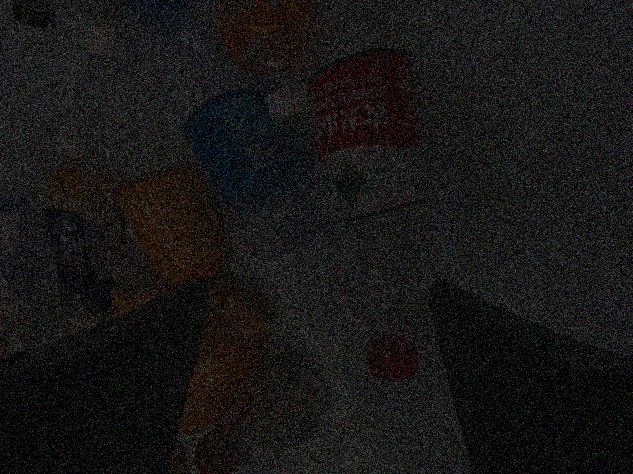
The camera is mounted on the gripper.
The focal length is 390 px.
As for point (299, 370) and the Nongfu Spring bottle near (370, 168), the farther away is point (299, 370).
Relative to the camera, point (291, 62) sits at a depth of 24.0 cm.
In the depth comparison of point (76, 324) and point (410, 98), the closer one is point (410, 98).
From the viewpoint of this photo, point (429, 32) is 23.5 cm away.
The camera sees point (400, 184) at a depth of 20.6 cm.
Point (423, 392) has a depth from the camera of 27.4 cm.
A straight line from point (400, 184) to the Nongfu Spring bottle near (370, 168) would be 1.8 cm long.
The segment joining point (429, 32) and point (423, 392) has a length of 24.0 cm.
